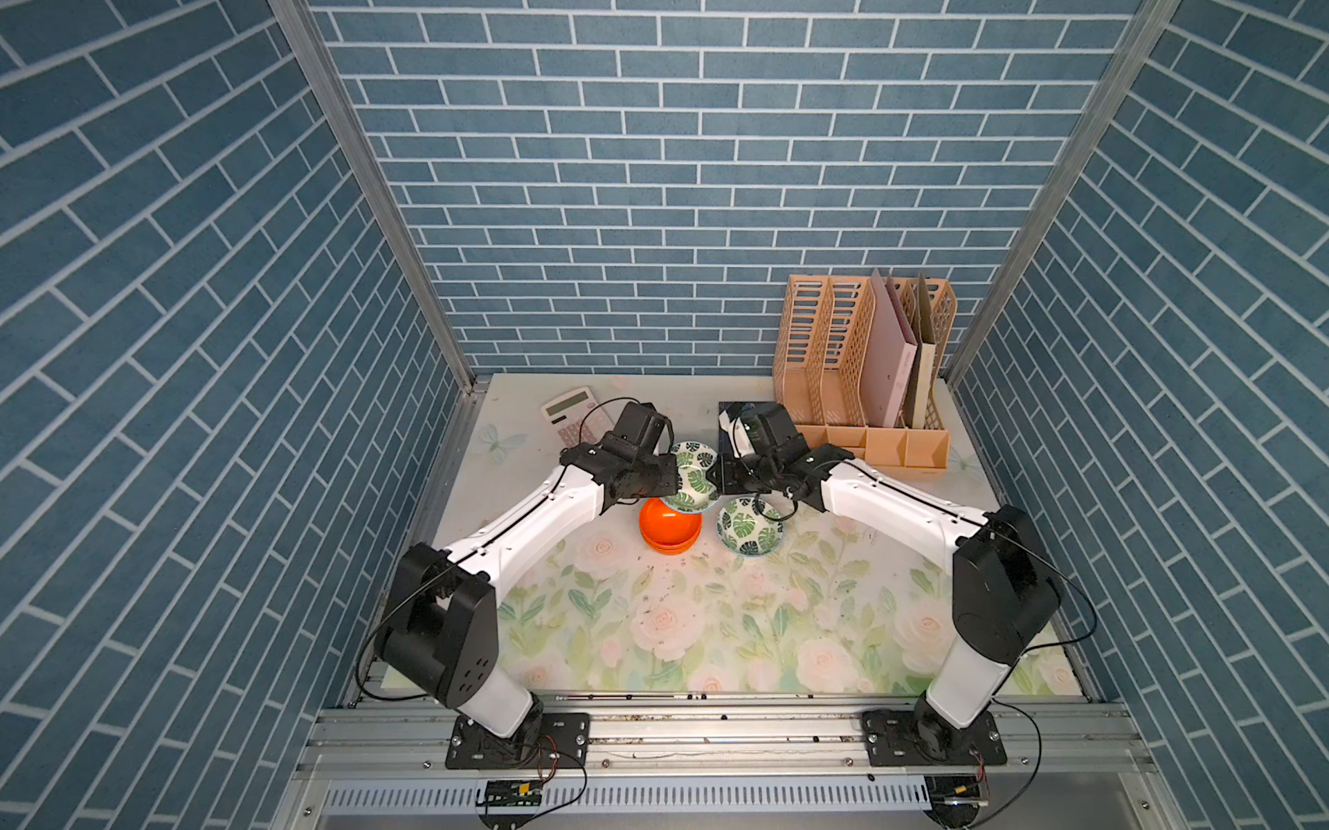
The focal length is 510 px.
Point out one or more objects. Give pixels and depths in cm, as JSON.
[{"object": "pink folder", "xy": [891, 346], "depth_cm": 89.9}, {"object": "tan folder", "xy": [923, 385], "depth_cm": 94.8}]
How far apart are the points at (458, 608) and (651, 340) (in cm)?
84.7
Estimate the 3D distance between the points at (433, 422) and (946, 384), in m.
1.21
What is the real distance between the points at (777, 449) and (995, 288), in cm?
71.3
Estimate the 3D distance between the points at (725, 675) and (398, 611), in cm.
55.0
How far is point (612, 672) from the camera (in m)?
0.82
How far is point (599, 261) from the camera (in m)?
1.03
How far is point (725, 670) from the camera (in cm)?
82.3
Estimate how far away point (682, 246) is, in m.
1.00
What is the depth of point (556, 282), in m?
1.07
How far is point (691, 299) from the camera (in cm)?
110.1
